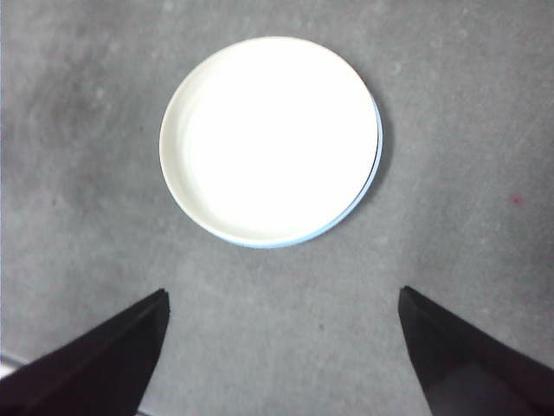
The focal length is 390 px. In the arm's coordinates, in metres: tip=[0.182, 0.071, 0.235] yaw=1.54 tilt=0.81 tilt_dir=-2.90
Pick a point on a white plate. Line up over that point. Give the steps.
White plate: at (270, 134)
Spot straight below the gripper: (353, 344)
Gap right in the image: about -0.069 m
Gap up in the image: about 0.198 m
Image right, in the arm's axes = (cos(yaw), sin(yaw)) = (cos(1.54), sin(1.54)) = (0.031, 1.000)
Image up, in the arm's axes = (-sin(yaw), cos(yaw)) = (-1.000, 0.031)
Move = gap right * image right + gap up * image up = -0.069 * (0.031, 1.000) + 0.198 * (-1.000, 0.031) = (-0.200, -0.063) m
Goal = tip + move = (0.182, 0.071) + (-0.200, -0.063) = (-0.018, 0.008) m
Distance to move = sqrt((-0.200)^2 + (-0.063)^2) = 0.210 m
Lined up already (within 0.02 m)? 0.210 >= 0.02, so no
